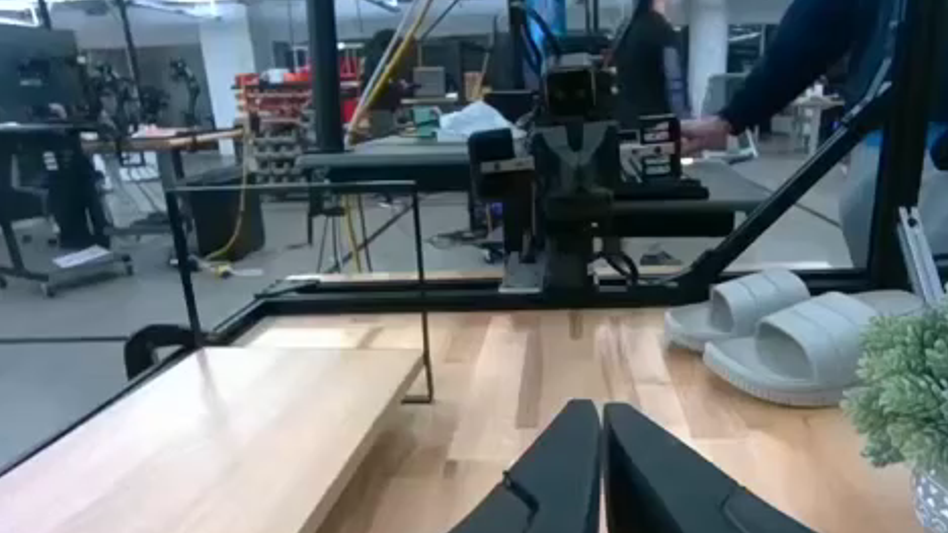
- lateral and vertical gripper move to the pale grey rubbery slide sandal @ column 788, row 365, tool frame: right: 16.1 cm, down: 13.3 cm
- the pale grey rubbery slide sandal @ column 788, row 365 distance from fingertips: 38.1 cm
